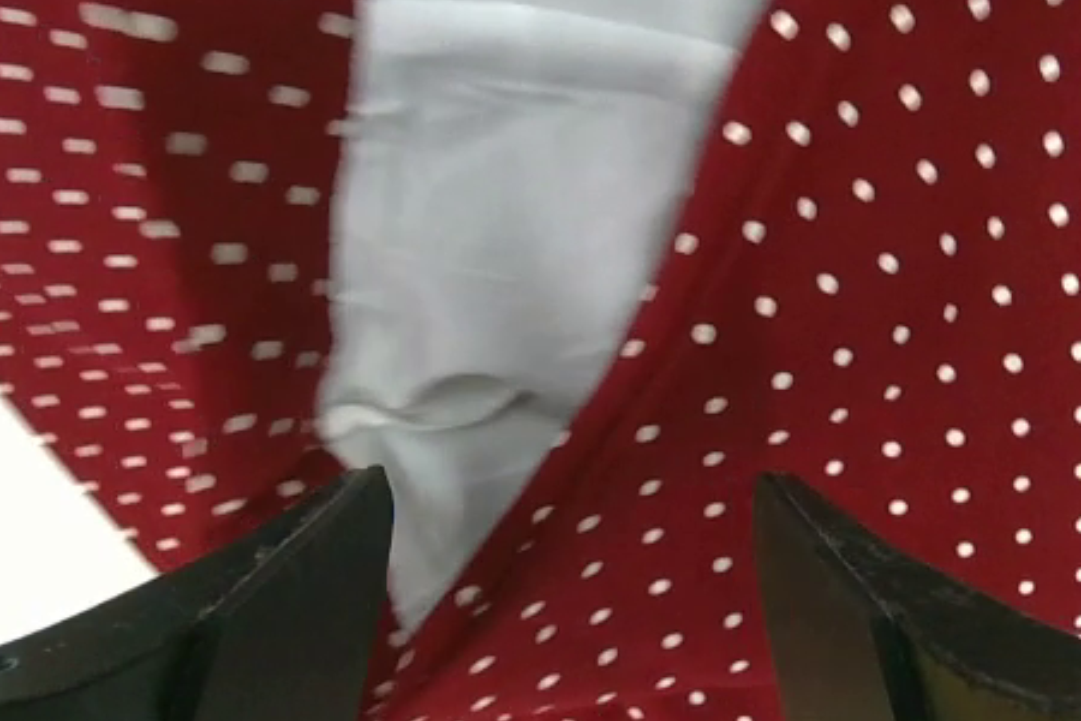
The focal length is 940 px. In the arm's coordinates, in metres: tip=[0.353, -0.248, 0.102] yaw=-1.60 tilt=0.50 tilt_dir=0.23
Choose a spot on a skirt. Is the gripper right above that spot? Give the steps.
Skirt: pixel (983, 205)
Going straight down, the gripper lands at: (600, 393)
Gap right in the image ≈ 0.070 m
Gap up in the image ≈ 0.036 m
Image right, in the arm's axes = (cos(yaw), sin(yaw)) = (cos(-1.60), sin(-1.60)) = (-0.029, -1.000)
Image up, in the arm's axes = (-sin(yaw), cos(yaw)) = (1.000, -0.029)
Move = gap right × image right + gap up × image up = 0.070 × (-0.029, -1.000) + 0.036 × (1.000, -0.029) = (0.034, -0.071) m
Goal = tip + move = (0.353, -0.248) + (0.034, -0.071) = (0.387, -0.319) m
Length of the move = √(0.034² + (-0.071)²) = 0.079 m
Lined up (within 0.02 m)? 0.079 ≥ 0.02, so no
